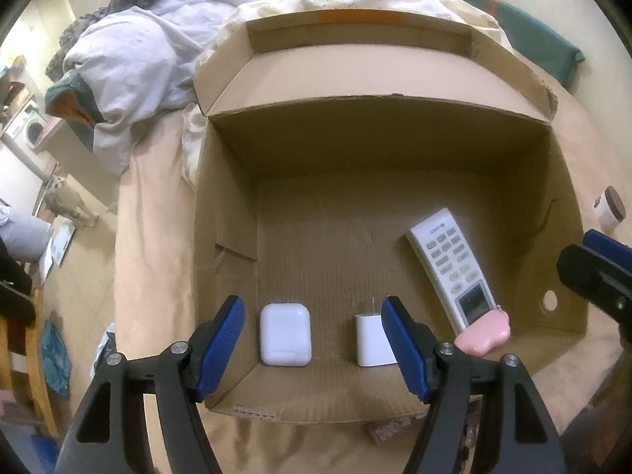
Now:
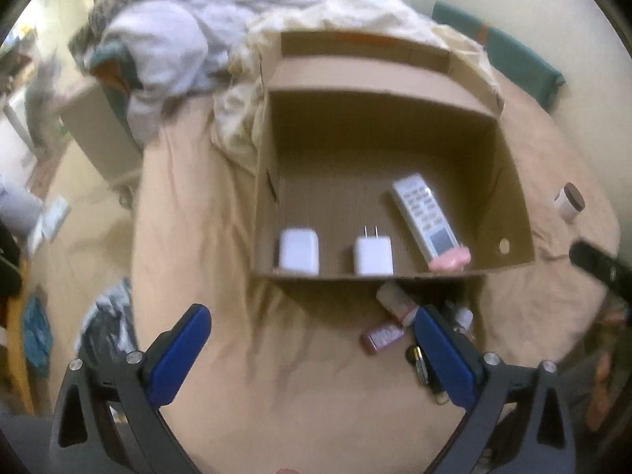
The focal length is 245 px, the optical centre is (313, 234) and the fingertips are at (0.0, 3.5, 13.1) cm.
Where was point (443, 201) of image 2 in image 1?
[477, 243]
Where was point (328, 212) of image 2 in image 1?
[323, 271]
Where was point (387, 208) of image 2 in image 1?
[404, 259]
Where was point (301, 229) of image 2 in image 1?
[286, 302]
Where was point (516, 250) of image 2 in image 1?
[565, 306]
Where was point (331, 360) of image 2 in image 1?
[327, 452]
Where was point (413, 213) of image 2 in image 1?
[438, 270]
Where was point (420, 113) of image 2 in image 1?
[443, 120]
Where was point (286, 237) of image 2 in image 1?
[268, 315]
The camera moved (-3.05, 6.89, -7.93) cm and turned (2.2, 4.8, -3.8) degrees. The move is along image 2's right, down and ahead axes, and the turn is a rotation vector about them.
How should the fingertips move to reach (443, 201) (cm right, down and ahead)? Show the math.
Same point in image 1: (477, 243)
Lens distortion: too large to triangulate
Depth by eye ≈ 29.7 cm
Right of the camera ≈ 17.8 cm
Down from the camera ≈ -4.4 cm
Offset = (right, down, depth) - fingertips = (17.8, -4.4, 29.7) - (0.0, 3.5, 13.1) = (17.8, -7.9, 16.6) cm
Between the fingers? no
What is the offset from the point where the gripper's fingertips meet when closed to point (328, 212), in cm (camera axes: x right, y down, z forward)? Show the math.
Same point in image 1: (323, 271)
Lens distortion: small
With the camera's turn undone = (323, 271) rotated by (-2.2, -4.8, 3.8) degrees = (300, 281)
Shift in y = 281 - 212 = 69 px
Pixels from centre = 281 - 234 = 47 px
Depth = (focal length * move down - pixels from centre * move ahead) / shift = (245 * 6.89 - 47 * (-7.93)) / 69 = (1688.05 - (-372.71)) / 69 = 2060.76 / 69 = 29.9 cm
Right of the camera = (x - centre x) * depth / focal length = (328 - 313) * 29.9 / 245 = 1.8 cm
Down from the camera = (y - centre y) * depth / focal length = (212 - 234) * 29.9 / 245 = -2.7 cm
Offset = (right, down, depth) - fingertips = (1.8, -2.7, 29.9) - (0.0, 3.5, 13.1) = (1.8, -6.2, 16.8) cm
Between the fingers? no
